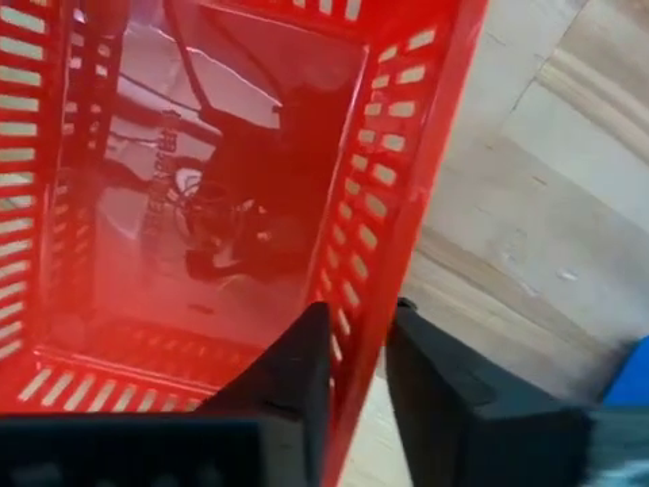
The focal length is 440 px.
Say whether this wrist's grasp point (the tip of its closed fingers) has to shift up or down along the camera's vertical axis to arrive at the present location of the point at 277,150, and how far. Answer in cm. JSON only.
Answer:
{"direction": "up", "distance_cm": 4.7}

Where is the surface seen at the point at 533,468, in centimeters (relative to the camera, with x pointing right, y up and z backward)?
(2.2, -2.4, -4.6)

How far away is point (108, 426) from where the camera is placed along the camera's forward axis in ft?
0.110

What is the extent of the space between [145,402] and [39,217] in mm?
69

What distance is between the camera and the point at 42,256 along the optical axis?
0.141 metres

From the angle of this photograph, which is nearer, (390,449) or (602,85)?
(602,85)

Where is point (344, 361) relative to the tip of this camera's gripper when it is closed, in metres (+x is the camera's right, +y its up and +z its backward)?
(-0.005, -0.006, 0.015)

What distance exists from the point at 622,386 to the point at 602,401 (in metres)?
0.011

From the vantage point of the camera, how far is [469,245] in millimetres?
146

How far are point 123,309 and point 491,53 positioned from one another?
0.143m

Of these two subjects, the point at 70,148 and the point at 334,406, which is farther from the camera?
the point at 70,148

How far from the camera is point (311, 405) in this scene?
60mm

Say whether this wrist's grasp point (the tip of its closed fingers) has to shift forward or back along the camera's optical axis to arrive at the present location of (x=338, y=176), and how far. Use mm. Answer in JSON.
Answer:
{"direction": "forward", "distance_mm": 24}

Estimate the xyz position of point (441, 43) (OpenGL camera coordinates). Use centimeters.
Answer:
(2.1, 3.6, -7.9)

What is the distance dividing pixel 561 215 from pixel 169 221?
0.127 m

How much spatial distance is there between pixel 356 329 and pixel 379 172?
0.035 meters

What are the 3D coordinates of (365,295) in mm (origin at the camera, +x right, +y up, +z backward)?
(9, -11, -91)

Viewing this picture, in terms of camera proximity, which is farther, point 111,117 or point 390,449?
point 390,449

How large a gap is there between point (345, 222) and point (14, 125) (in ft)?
0.327

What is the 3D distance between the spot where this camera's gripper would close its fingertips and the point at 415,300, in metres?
0.047

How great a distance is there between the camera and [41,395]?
5.48 inches

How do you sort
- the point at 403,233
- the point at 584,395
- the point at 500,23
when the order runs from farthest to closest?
1. the point at 584,395
2. the point at 500,23
3. the point at 403,233

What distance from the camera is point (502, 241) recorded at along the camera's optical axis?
145mm

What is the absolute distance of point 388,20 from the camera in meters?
0.118

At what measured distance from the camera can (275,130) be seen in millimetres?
131

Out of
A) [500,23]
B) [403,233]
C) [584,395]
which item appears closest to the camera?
[403,233]

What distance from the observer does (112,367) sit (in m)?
0.151
